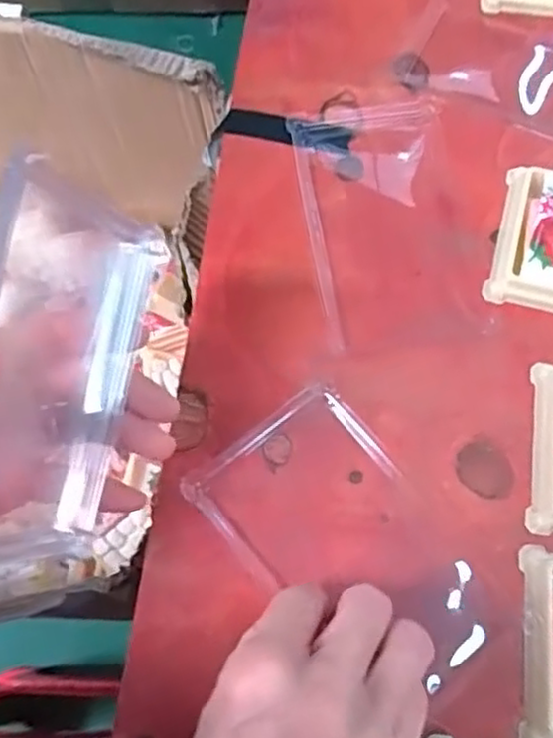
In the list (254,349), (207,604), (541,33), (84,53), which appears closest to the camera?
(207,604)

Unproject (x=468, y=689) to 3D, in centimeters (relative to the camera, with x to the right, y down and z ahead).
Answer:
(7.7, 13.0, 26.8)

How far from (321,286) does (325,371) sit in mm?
46

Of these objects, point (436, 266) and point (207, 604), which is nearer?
point (207, 604)

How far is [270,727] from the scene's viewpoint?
198 mm

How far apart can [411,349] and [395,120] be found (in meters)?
0.136

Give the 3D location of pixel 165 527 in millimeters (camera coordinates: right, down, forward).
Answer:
(-47, 68, 297)

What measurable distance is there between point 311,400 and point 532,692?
0.152 meters

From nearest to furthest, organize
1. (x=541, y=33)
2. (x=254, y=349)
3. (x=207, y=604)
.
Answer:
(x=207, y=604)
(x=254, y=349)
(x=541, y=33)

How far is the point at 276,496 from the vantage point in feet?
0.999

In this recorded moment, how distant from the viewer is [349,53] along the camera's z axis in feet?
1.327

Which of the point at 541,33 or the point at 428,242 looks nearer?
the point at 428,242

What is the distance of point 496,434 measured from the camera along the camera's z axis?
313 millimetres

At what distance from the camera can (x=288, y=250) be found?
352mm

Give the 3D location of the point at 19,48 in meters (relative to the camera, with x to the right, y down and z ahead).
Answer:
(-0.182, -0.228, 0.526)

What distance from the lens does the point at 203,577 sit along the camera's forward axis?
0.292 m

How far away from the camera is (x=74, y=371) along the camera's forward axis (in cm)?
29.5

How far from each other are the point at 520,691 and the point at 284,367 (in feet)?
0.568

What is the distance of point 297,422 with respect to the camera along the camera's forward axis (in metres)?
0.315

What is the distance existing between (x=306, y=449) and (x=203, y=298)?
9.0cm

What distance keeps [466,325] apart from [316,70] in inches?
6.87

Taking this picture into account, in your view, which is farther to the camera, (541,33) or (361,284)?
(541,33)

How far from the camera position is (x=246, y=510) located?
11.84 inches
